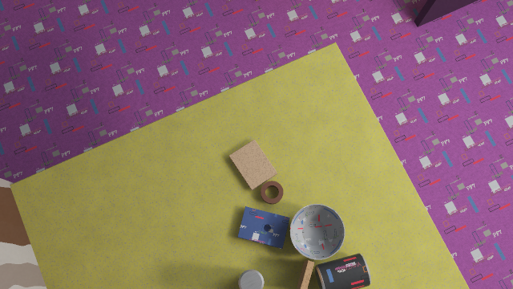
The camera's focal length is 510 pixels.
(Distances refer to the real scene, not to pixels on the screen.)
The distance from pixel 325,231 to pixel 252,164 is 236 mm.
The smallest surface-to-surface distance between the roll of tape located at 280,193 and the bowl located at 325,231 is 59 mm.
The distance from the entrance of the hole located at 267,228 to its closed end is 10 mm.
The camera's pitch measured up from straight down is 14 degrees.
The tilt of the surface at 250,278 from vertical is 90 degrees.
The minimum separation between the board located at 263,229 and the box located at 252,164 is 42 mm.
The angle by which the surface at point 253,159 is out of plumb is 90 degrees.
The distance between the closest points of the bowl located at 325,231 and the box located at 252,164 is 111 mm.
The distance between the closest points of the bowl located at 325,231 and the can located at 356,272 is 11 mm.
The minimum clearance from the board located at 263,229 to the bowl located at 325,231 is 19 mm.
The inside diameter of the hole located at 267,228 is 17 mm.
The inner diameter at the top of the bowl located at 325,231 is 121 mm.
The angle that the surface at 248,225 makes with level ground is 0 degrees.
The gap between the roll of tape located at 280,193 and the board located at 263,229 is 21 mm.
